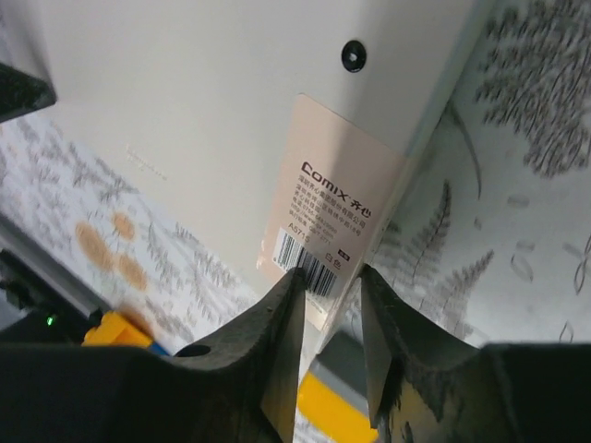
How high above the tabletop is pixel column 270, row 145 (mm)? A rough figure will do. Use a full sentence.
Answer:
Measured up from the tabletop, pixel column 270, row 145 is at 24 mm.
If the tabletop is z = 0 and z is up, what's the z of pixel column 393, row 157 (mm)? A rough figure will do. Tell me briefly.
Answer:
Pixel column 393, row 157 is 29 mm above the tabletop.
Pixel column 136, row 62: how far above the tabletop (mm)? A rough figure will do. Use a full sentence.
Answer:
Measured up from the tabletop, pixel column 136, row 62 is at 17 mm.
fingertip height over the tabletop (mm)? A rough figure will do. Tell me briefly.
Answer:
The fingertips are 18 mm off the tabletop.
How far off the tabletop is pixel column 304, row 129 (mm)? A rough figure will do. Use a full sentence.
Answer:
Relative to the tabletop, the height of pixel column 304, row 129 is 26 mm.
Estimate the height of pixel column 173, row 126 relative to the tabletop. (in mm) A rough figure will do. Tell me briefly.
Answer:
Pixel column 173, row 126 is 19 mm above the tabletop.
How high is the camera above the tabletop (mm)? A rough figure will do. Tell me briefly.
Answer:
The lens's height over the tabletop is 122 mm.
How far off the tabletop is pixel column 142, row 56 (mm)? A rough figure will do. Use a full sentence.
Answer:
Measured up from the tabletop, pixel column 142, row 56 is at 18 mm.
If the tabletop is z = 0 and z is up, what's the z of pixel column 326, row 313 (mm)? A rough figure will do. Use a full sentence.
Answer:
Relative to the tabletop, the height of pixel column 326, row 313 is 26 mm.
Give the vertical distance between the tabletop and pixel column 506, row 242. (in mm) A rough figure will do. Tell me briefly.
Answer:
Pixel column 506, row 242 is 0 mm above the tabletop.
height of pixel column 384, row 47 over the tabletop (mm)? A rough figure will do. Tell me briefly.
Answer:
Pixel column 384, row 47 is 28 mm above the tabletop.
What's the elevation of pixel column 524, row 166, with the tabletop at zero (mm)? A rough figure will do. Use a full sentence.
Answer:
Relative to the tabletop, the height of pixel column 524, row 166 is 0 mm.
